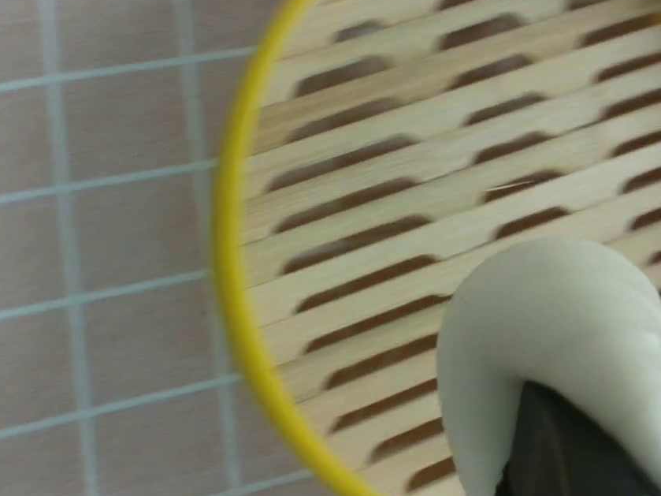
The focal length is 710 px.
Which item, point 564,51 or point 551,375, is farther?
point 564,51

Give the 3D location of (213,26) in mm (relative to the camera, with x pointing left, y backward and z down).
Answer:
(45, -274, -85)

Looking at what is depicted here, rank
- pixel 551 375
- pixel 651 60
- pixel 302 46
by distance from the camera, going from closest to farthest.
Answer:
pixel 551 375
pixel 302 46
pixel 651 60

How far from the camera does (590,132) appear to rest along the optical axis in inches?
10.29

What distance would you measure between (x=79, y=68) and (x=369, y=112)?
11.0cm

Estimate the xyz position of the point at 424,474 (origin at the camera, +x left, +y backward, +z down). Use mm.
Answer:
(-31, -235, 75)

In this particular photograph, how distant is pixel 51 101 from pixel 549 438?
0.223 m

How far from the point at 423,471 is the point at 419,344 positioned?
0.041 metres

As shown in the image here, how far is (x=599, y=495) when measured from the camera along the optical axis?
0.282 feet

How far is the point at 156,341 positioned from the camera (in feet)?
0.841

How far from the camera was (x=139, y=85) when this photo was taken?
0.266 metres

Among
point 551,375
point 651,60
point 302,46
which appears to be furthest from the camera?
point 651,60

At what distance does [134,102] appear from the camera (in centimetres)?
26.5

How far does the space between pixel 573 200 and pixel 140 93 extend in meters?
0.163

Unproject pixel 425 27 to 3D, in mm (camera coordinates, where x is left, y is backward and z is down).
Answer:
(-34, -256, -78)

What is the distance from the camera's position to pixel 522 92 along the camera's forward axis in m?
0.260

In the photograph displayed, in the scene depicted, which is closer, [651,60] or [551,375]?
[551,375]

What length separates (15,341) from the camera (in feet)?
0.810

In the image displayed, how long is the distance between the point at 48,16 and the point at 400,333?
6.83 inches

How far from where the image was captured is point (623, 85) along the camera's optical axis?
0.873 ft

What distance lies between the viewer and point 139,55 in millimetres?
267

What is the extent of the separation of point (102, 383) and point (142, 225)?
2.31 inches
